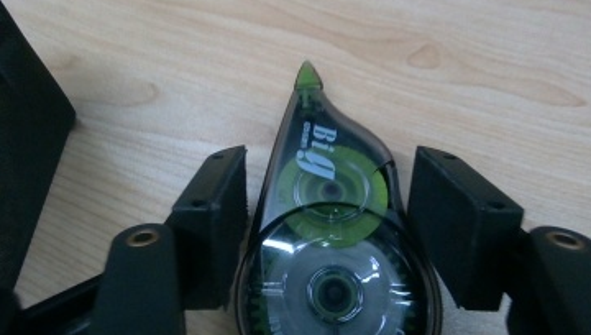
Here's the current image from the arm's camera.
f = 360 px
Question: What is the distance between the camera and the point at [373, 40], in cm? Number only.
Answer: 14.7

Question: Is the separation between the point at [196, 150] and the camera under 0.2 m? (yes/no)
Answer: Yes

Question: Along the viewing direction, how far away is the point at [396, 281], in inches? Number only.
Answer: 3.4

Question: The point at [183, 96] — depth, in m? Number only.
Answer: 0.135

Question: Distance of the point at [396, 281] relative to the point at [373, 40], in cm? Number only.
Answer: 10.1

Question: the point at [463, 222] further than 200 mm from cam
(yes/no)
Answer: No

